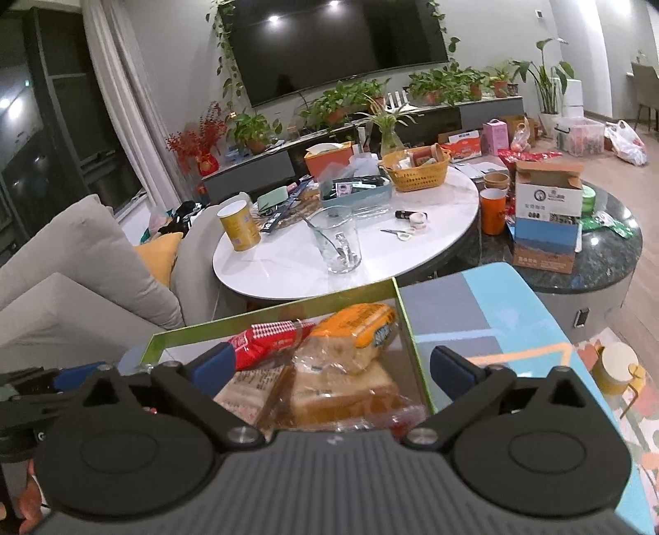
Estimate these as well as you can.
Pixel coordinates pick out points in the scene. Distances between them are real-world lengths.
Pixel (x=188, y=176) and pixel (x=358, y=65) are 1.57 m apart.
Depth-wise, of pixel (x=435, y=340) and pixel (x=352, y=43), the nearer is pixel (x=435, y=340).
Ranking pixel (x=201, y=173) and pixel (x=126, y=189) by depth, the farther comes out as pixel (x=201, y=173).
Judging by eye, pixel (x=188, y=176) is 2.15 m from the camera.
The distance from the camera to pixel (x=324, y=289) is 0.57 m.
The distance from the camera to pixel (x=358, y=65) comes out to 1.90 m.
